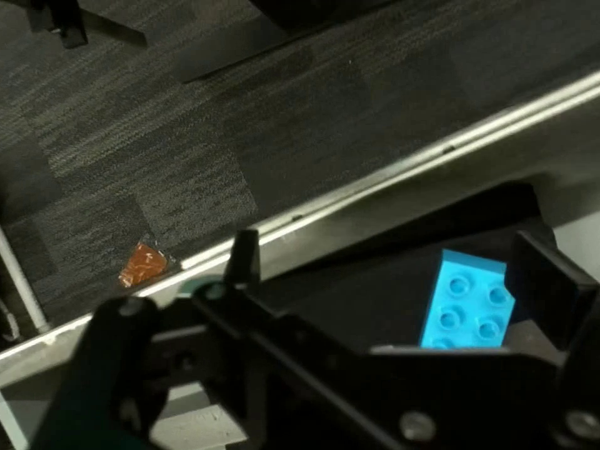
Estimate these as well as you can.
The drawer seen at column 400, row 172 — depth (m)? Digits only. 0.172
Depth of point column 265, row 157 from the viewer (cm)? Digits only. 123.1
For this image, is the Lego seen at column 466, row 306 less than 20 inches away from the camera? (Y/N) Y
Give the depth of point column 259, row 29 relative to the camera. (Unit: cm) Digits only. 117.9
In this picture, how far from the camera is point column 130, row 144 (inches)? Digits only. 51.6
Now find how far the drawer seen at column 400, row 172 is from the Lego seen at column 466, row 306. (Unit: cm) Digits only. 7.2
